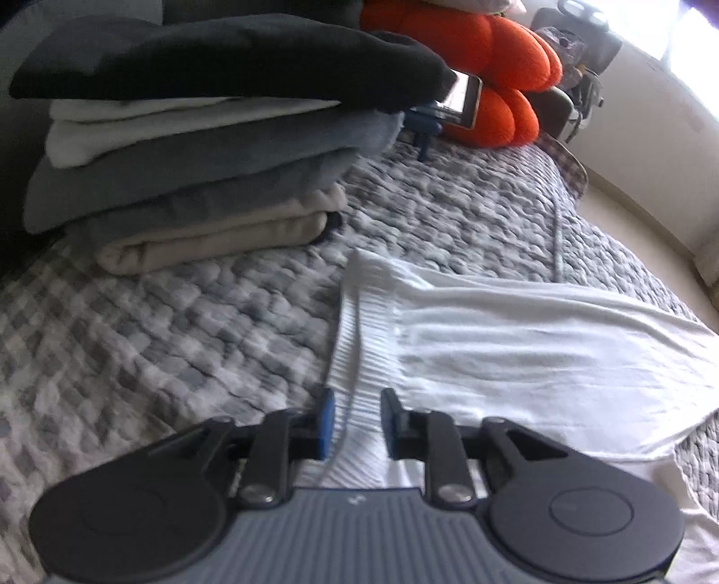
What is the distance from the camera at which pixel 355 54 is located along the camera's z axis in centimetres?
11.9

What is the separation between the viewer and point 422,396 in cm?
18.1

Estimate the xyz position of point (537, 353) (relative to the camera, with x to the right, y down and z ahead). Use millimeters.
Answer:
(124, 25, 205)

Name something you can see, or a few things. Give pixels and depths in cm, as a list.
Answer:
- white garment [517,355]: 20.4 cm

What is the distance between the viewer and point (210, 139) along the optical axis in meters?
0.15

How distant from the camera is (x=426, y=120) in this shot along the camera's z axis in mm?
336

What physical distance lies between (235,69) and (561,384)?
0.836 ft

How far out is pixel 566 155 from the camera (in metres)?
0.58

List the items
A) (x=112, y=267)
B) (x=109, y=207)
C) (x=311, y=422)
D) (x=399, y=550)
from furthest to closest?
(x=112, y=267) → (x=109, y=207) → (x=311, y=422) → (x=399, y=550)

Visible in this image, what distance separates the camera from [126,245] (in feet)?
0.64

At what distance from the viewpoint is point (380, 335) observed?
0.661ft

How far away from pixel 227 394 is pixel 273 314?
6.2 centimetres

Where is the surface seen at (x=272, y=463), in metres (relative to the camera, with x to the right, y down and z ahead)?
(-0.020, 0.034, 0.072)

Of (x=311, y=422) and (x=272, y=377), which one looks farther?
(x=272, y=377)

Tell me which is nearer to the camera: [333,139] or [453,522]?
[453,522]

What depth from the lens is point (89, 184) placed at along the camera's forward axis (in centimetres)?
13.4

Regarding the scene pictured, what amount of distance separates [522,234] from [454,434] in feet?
0.97

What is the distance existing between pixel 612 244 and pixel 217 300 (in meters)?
0.43
